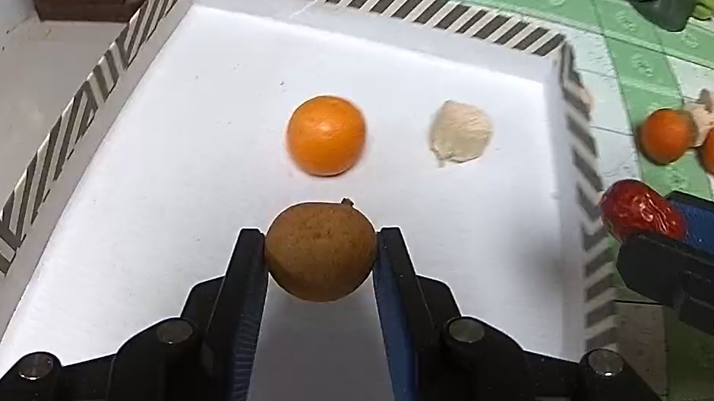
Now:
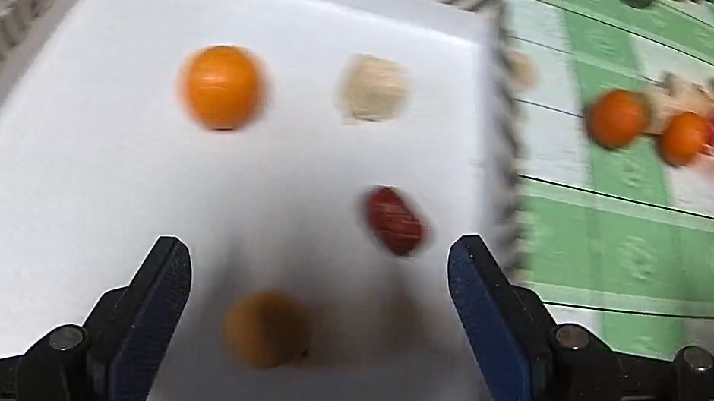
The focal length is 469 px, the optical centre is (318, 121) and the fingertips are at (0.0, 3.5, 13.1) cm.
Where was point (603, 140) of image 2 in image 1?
[653, 156]
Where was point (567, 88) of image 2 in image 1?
[617, 110]
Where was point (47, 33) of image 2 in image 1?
[135, 81]
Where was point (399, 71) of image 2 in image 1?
[482, 115]
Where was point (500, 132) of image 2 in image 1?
[578, 166]
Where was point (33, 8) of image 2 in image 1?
[123, 58]
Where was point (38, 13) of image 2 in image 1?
[128, 62]
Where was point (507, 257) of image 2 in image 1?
[594, 280]
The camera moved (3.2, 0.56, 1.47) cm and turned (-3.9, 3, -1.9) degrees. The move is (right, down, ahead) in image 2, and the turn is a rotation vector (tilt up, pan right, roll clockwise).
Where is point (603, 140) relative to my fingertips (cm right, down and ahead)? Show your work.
Same point in image 1: (653, 156)
Lens distortion: too large to triangulate
Estimated depth ≈ 20.9 cm
Right of the camera ≈ 14.7 cm
Down from the camera ≈ 1.0 cm
From the fingertips = (right, down, depth) − fingertips = (14.7, 1.0, 20.9) − (0.0, 3.5, 13.1) = (14.7, -2.5, 7.8) cm
Between the fingers? no
